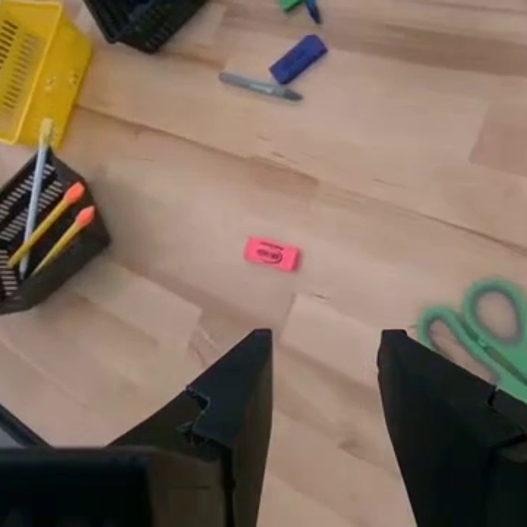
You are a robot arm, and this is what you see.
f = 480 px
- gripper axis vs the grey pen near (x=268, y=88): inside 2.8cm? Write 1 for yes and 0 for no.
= 0
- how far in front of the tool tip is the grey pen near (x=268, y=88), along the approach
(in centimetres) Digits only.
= 35.4
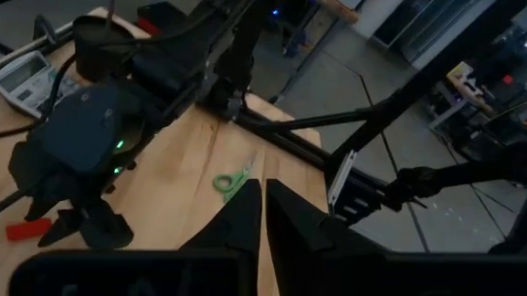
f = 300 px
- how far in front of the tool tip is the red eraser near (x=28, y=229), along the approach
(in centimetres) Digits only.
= 22.5
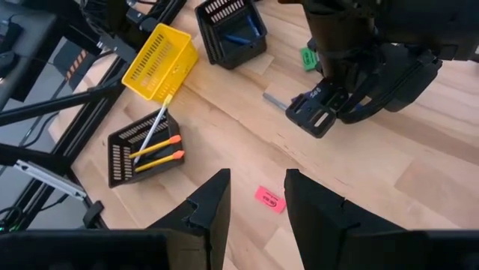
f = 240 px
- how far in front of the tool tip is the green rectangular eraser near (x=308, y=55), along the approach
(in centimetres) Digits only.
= 34.2
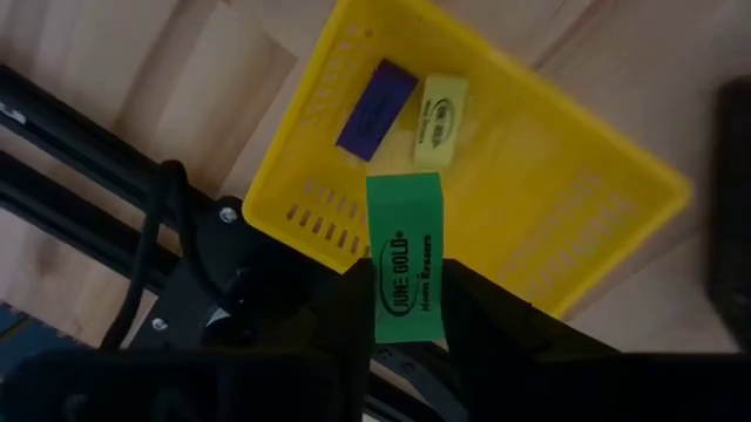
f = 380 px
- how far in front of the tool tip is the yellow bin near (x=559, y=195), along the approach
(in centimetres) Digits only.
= 10.2
